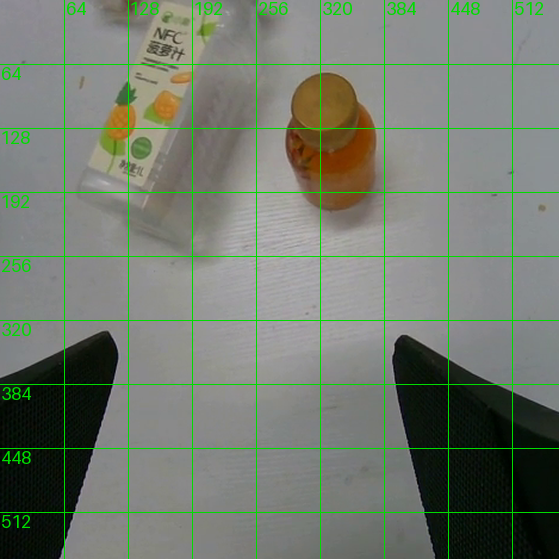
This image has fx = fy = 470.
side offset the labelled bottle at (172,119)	6.7 centimeters to the left
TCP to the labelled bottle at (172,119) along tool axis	22.3 centimeters
